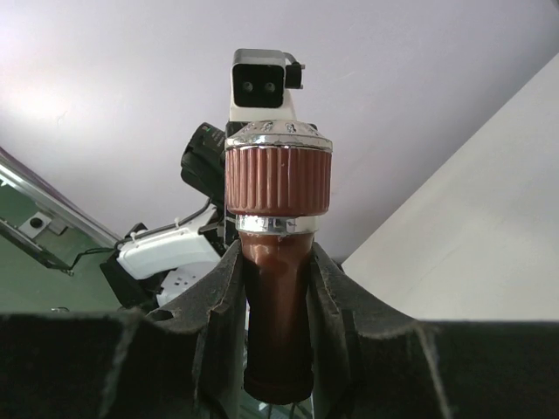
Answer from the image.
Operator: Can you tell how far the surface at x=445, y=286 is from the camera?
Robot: 50.4 cm.
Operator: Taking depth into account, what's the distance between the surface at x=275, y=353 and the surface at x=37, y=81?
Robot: 80.8 cm.
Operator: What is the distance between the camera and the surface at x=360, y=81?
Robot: 71.9 cm.
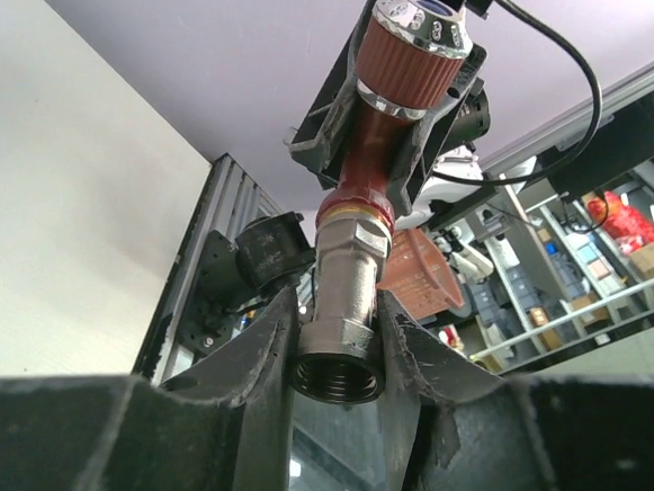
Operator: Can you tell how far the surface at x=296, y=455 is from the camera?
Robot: 56.5 cm.
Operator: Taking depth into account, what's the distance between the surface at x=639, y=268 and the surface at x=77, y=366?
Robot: 444.1 cm.
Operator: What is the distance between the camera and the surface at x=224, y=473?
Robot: 6.0 cm.
